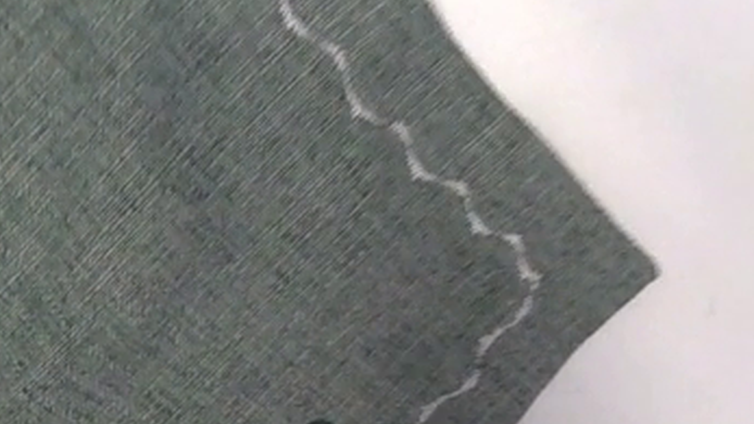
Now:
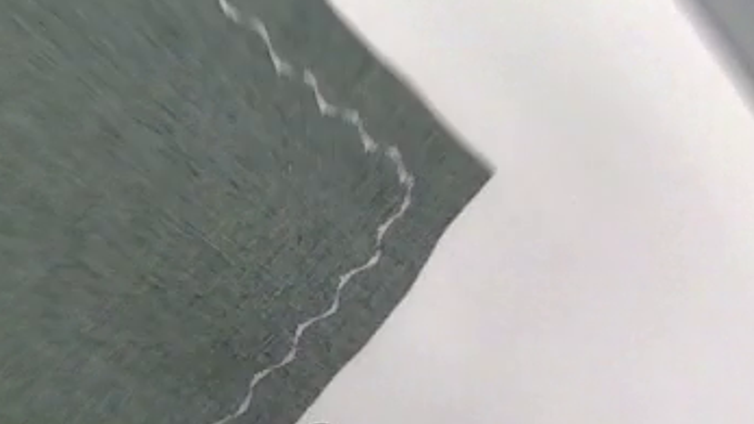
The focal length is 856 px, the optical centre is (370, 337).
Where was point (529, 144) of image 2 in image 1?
[711, 236]
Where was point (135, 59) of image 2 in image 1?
[155, 91]
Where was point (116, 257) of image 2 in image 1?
[111, 360]
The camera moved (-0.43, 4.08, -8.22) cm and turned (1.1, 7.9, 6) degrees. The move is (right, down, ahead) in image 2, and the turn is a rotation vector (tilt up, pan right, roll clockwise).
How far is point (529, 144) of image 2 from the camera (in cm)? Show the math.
In image 1: (711, 236)
Lens distortion: small
Without the rotation = (711, 236) rotated by (-1.1, -7.9, -6) degrees = (569, 229)
Shift in y = 229 - 144 = 85 px
Pixels from centre = 229 - 337 = -108 px
Depth = (focal length * move down - pixels from centre * move ahead) / shift = (856 * 4.08 - (-108) * (-8.22)) / 85 = (3492.48 - 887.76) / 85 = 2604.72 / 85 = 30.6 cm
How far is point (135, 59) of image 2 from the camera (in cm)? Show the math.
In image 1: (155, 91)
Lens distortion: small
Without the rotation = (155, 91) rotated by (-1.1, -7.9, -6) degrees = (1, 128)
Shift in x = 1 - 135 = -134 px
Pixels from centre = 1 - 370 = -369 px
Depth = (focal length * move right - pixels from centre * move ahead) / shift = (856 * (-0.43) - (-369) * (-8.22)) / (-134) = (-368.08 - 3033.18) / (-134) = -3401.26 / (-134) = 25.4 cm
